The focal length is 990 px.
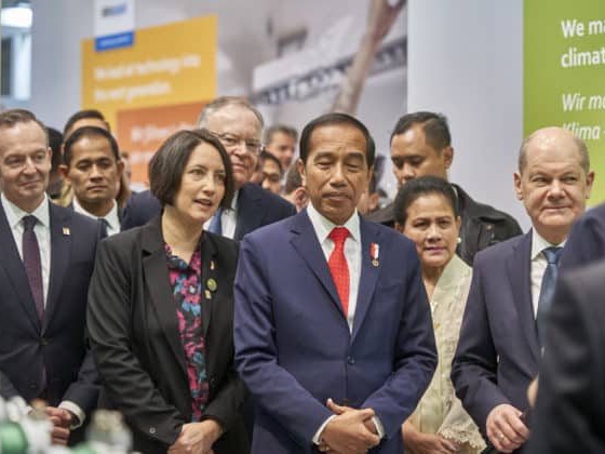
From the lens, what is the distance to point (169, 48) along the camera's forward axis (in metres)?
8.32

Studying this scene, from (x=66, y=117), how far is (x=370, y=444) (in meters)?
6.57

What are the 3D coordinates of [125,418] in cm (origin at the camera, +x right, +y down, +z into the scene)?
(-58, 63, 327)

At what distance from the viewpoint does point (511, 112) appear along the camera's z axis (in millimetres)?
5119

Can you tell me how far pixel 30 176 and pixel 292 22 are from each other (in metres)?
4.14

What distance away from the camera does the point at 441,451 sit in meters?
3.62

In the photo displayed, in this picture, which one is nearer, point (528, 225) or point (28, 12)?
point (528, 225)

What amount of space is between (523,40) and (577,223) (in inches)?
141

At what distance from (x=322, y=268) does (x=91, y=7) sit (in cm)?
636

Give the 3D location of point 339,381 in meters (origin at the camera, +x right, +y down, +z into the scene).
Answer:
(0.11, 0.47, 3.04)

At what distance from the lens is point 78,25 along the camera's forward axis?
8891 mm

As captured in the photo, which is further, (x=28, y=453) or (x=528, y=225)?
(x=528, y=225)

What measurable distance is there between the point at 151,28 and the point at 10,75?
1678 mm

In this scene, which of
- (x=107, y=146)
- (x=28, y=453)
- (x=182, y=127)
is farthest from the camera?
(x=182, y=127)

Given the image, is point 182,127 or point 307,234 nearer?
point 307,234

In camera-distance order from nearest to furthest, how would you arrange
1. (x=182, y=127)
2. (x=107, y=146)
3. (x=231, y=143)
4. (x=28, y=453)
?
(x=28, y=453), (x=231, y=143), (x=107, y=146), (x=182, y=127)

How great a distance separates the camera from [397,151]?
4.76m

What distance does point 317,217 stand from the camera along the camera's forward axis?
10.6ft

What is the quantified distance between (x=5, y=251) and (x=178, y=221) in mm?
628

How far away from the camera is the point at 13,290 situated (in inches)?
137

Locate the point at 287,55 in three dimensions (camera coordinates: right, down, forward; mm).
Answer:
(-110, -1289, 7484)

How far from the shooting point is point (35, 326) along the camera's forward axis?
3516mm

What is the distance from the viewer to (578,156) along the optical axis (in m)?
3.21
